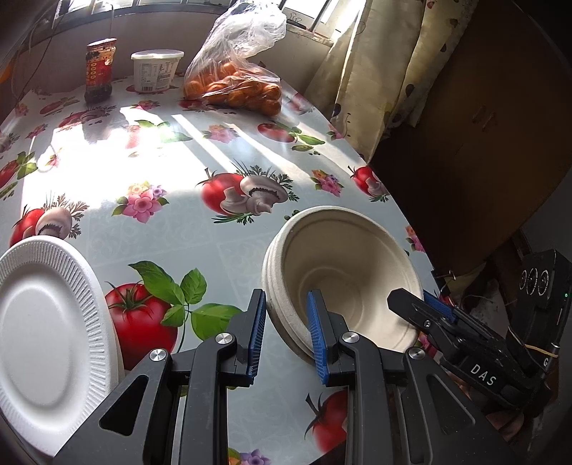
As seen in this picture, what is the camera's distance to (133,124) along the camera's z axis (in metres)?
0.24

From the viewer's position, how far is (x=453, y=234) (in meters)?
0.73

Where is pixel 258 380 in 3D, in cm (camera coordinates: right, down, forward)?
(-1.9, 10.2, 13.6)

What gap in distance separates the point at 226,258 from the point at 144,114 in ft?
0.98

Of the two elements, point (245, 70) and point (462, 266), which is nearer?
point (245, 70)

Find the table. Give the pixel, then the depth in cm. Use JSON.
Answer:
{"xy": [171, 232], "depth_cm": 17.9}

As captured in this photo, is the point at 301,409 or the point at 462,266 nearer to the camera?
the point at 301,409

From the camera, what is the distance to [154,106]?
29.0 cm

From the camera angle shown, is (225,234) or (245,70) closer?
(225,234)

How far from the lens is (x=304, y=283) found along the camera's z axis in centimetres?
17.2

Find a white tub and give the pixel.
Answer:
(155, 69)

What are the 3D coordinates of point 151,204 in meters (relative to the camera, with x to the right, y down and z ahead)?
(-0.130, -0.035, 0.186)

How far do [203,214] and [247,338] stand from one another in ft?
0.50

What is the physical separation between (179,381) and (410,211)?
103.6 cm

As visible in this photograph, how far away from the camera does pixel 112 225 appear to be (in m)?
0.16

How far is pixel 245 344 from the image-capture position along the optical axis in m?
0.08

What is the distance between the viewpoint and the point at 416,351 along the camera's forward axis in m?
0.06

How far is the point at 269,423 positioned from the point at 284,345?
0.07m

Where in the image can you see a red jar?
(100,69)

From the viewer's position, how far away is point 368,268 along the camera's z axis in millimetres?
190

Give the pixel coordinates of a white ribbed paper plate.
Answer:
(47, 343)
